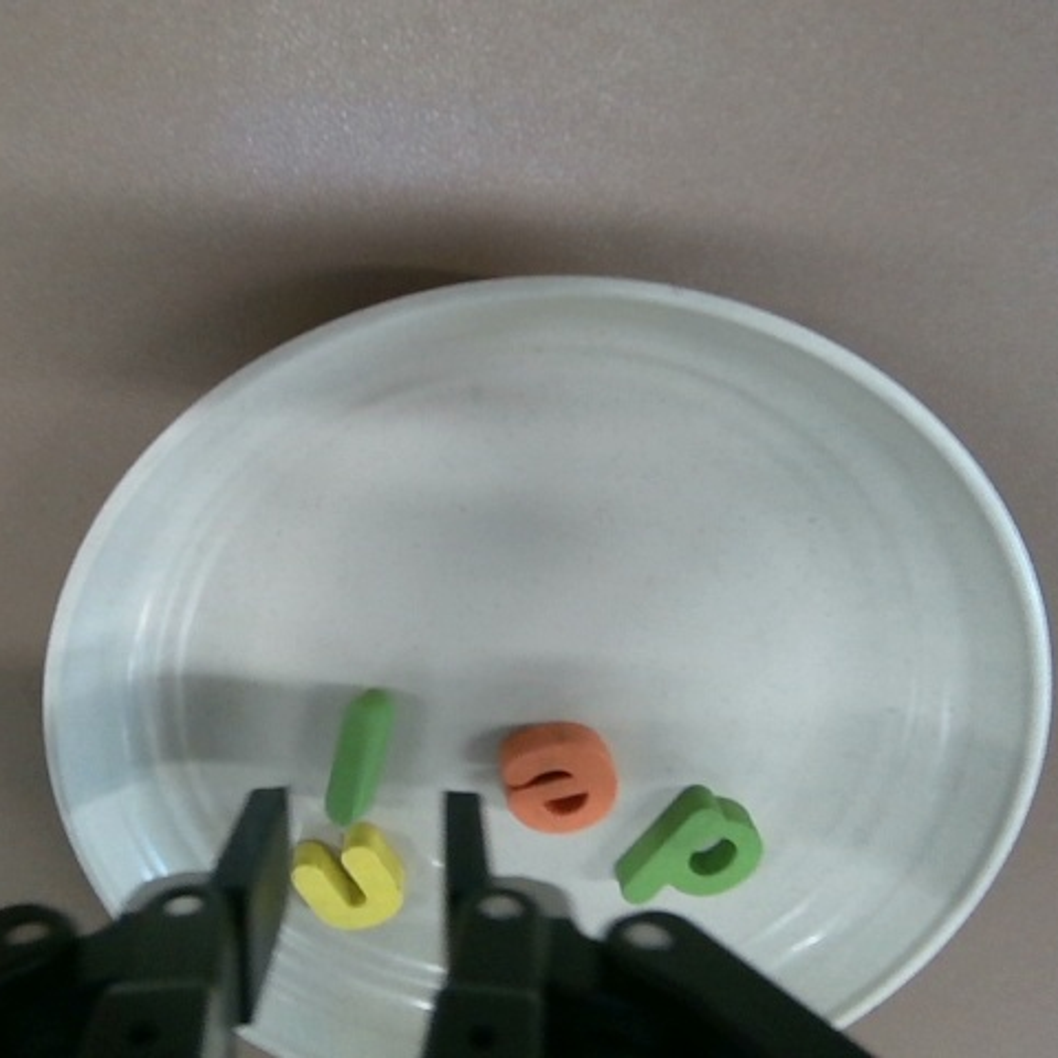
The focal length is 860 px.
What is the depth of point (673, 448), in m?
0.167
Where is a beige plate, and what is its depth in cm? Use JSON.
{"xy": [596, 400], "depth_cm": 16.3}
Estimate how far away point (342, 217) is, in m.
0.158
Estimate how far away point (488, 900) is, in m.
0.119
